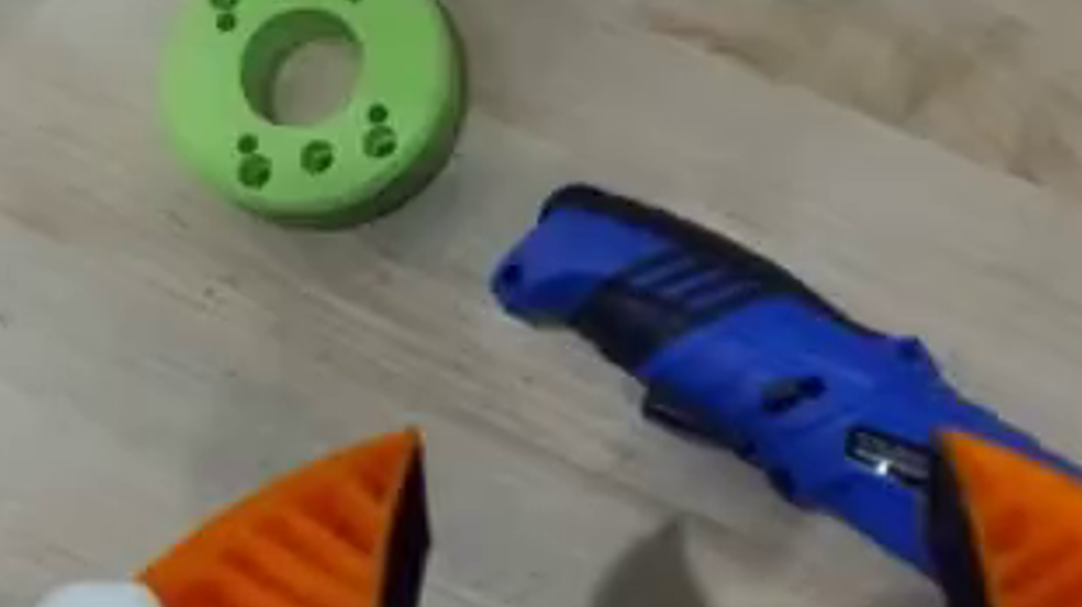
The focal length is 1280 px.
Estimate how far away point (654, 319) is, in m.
0.34
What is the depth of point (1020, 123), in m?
0.38
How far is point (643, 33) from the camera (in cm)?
39.5
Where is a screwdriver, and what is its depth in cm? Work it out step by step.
Location: (738, 385)
Endpoints: (762, 473), (854, 321)
Apparent size = √((854 - 762)² + (473 - 321)²) = 178 px
Physical size ≈ 4.8 cm
Distance from the camera = focal length · physical size / apparent size = 1280 · 4.8 / 178 = 34.5 cm
